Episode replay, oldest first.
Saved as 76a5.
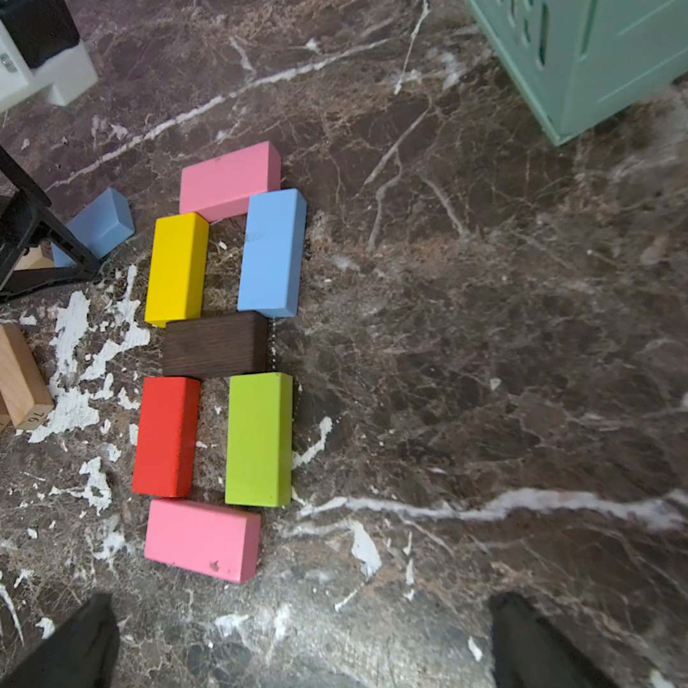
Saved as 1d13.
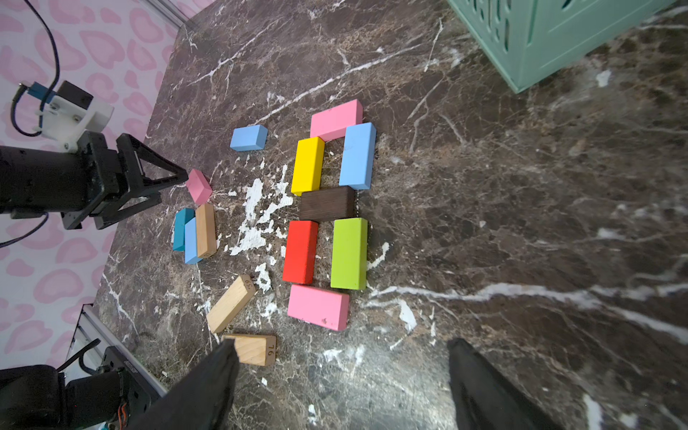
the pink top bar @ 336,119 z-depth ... 26 centimetres
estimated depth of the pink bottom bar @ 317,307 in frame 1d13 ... 23 centimetres
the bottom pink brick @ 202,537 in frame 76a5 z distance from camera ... 21 centimetres
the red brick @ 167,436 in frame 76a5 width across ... 3 centimetres
